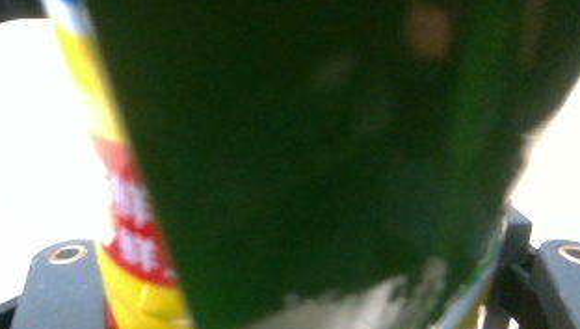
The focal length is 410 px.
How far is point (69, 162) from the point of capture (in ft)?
0.83

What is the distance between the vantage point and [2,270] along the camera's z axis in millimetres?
184

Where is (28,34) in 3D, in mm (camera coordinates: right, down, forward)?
(-359, -179, 519)

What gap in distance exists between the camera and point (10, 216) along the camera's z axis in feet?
0.70

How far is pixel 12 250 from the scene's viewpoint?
0.19 m

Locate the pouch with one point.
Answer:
(311, 112)

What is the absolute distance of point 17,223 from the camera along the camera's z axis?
0.689 ft

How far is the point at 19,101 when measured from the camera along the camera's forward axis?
0.34m

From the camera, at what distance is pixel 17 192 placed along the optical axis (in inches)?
9.15

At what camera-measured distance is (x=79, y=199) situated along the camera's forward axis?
8.78 inches
